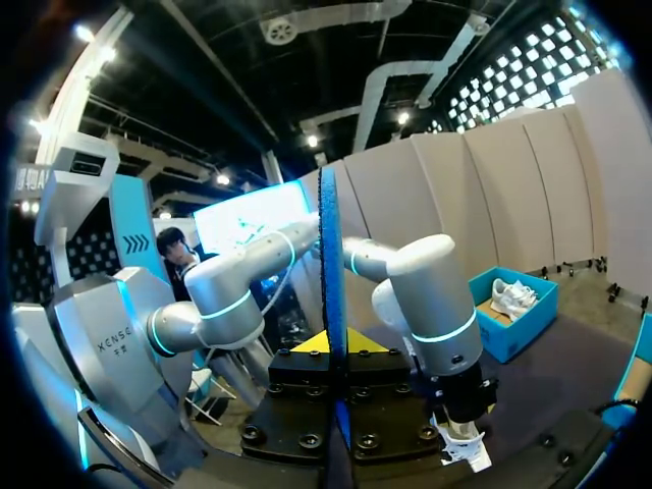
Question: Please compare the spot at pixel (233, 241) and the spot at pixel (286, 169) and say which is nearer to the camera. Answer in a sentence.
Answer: Comparing how far the spot at pixel (233, 241) and the spot at pixel (286, 169) are from the camera, the nearer is the spot at pixel (233, 241).

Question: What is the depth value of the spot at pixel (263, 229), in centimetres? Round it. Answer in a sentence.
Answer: The spot at pixel (263, 229) appears at a camera distance of 180 cm.

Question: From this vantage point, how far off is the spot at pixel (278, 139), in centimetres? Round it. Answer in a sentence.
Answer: From where the picture was taken, the spot at pixel (278, 139) is about 481 cm away.

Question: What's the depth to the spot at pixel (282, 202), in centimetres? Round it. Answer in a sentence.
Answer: The camera is separated from the spot at pixel (282, 202) by 187 cm.

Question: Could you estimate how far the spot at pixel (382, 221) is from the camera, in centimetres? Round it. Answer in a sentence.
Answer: The spot at pixel (382, 221) lies at roughly 195 cm from the camera.

